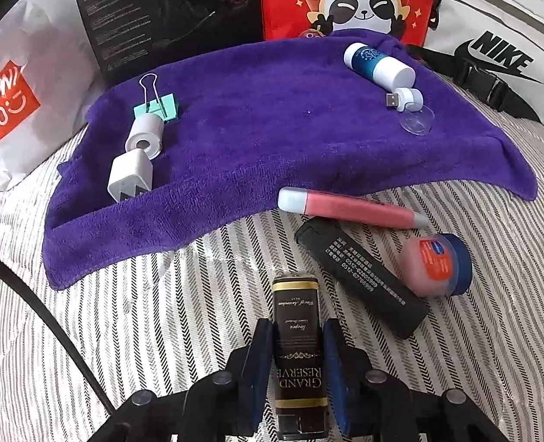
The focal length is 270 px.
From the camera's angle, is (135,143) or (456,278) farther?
(135,143)

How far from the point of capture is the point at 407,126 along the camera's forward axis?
0.195 meters

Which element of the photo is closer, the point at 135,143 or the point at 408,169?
the point at 408,169

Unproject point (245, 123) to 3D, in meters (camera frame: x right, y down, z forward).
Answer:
(-0.023, -0.081, 0.208)

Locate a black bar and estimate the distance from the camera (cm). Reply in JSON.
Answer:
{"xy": [366, 279], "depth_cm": 12.0}

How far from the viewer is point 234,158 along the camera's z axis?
7.25 inches

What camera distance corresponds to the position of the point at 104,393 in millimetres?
106

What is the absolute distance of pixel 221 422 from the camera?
0.059 metres

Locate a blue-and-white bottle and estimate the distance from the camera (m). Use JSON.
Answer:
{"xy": [376, 65], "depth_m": 0.215}

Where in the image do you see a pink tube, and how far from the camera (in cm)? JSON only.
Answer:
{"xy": [344, 207], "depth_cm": 13.6}

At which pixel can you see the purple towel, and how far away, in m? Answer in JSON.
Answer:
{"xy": [257, 131], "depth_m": 0.200}

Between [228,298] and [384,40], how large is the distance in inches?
12.75

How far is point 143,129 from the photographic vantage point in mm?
179

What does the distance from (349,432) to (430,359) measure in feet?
0.242

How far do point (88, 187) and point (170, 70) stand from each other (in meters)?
0.165

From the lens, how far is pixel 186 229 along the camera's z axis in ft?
0.480

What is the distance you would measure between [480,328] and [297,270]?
11.2cm

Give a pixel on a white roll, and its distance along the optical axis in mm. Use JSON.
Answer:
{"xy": [144, 133], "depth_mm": 179}

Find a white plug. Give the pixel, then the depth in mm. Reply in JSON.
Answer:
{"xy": [129, 174], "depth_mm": 153}

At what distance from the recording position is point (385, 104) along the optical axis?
216 millimetres

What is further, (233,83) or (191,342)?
(233,83)

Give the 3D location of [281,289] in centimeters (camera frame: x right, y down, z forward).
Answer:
(0.4, 3.3, 12.3)

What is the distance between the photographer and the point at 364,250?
13.0cm
